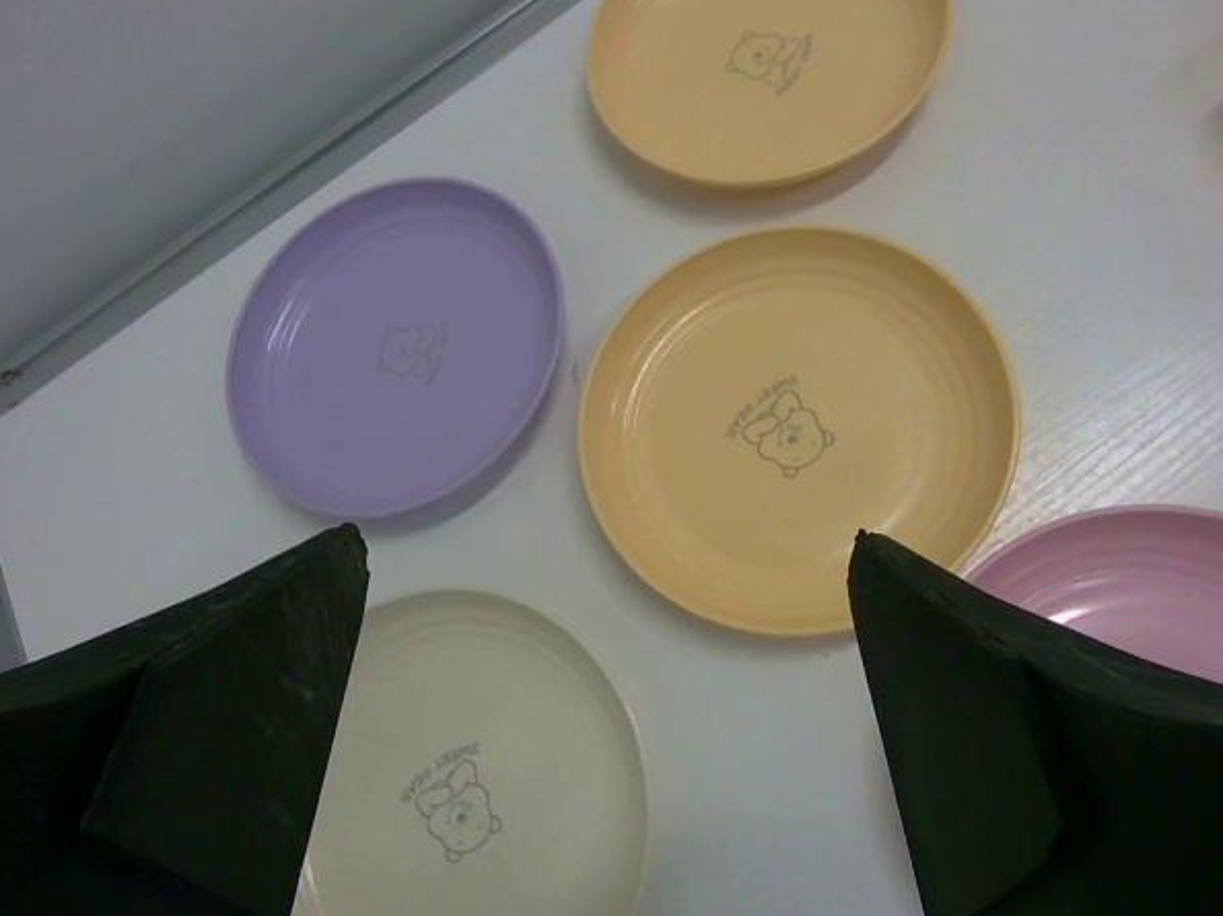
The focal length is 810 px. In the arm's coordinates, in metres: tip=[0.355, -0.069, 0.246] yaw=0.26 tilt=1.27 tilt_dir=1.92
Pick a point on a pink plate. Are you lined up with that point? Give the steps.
Pink plate: at (1186, 587)
Spot straight below the gripper: (766, 685)
Gap right in the image ≈ 0.175 m
Gap up in the image ≈ 0.033 m
Image right, in the arm's axes = (cos(yaw), sin(yaw)) = (cos(0.26), sin(0.26)) = (0.966, 0.257)
Image up, in the arm's axes = (-sin(yaw), cos(yaw)) = (-0.257, 0.966)
Move = gap right * image right + gap up * image up = 0.175 * (0.966, 0.257) + 0.033 * (-0.257, 0.966) = (0.161, 0.077) m
New position = tip + move = (0.355, -0.069) + (0.161, 0.077) = (0.516, 0.008) m
Length of the move = sqrt(0.161^2 + 0.077^2) = 0.178 m
Lined up (within 0.02 m)? 0.178 >= 0.02, so no
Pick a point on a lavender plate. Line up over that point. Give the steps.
Lavender plate: at (396, 348)
Spot straight below the gripper: (766, 685)
Gap right in the image ≈ -0.194 m
Gap up in the image ≈ 0.187 m
Image right, in the arm's axes = (cos(yaw), sin(yaw)) = (cos(0.26), sin(0.26)) = (0.966, 0.257)
Image up, in the arm's axes = (-sin(yaw), cos(yaw)) = (-0.257, 0.966)
Move = gap right * image right + gap up * image up = -0.194 * (0.966, 0.257) + 0.187 * (-0.257, 0.966) = (-0.235, 0.131) m
New position = tip + move = (0.355, -0.069) + (-0.235, 0.131) = (0.120, 0.062) m
Length of the move = sqrt((-0.235)^2 + 0.131^2) = 0.269 m
Lined up before moving (within 0.02 m)? 0.269 >= 0.02, so no
